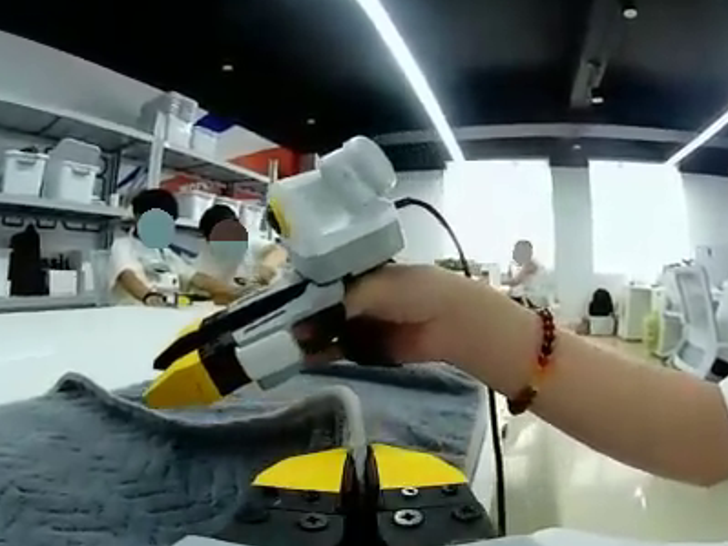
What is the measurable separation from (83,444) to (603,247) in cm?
594.8

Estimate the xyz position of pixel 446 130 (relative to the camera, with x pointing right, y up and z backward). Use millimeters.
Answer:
(991, 1707, -4349)

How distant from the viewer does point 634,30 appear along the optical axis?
7.211ft

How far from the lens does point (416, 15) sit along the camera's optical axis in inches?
101.64

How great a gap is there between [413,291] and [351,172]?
0.076m

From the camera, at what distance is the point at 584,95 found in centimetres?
354.7

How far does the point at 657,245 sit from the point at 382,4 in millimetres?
5090

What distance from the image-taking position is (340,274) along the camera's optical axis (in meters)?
0.218

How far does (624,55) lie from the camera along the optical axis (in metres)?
2.618

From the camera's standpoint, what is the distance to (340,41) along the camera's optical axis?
9.241 feet

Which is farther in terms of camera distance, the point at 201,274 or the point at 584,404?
the point at 201,274

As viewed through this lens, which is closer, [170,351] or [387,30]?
[170,351]

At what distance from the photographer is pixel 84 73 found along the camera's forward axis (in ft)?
7.139

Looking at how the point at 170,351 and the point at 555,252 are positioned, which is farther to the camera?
the point at 555,252

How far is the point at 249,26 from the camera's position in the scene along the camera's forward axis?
2.457m

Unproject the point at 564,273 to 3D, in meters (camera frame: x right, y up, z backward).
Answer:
(2.894, 0.006, -5.035)

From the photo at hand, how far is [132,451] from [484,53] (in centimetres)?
383.6

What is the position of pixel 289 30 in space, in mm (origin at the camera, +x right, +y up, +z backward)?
(-581, 1933, -2594)

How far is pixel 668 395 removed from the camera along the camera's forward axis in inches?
7.69

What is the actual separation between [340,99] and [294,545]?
4.250 metres

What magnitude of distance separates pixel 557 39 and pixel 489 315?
11.842 feet

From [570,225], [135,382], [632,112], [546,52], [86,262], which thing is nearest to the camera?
[135,382]

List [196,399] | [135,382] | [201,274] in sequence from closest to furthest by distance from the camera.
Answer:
1. [196,399]
2. [135,382]
3. [201,274]
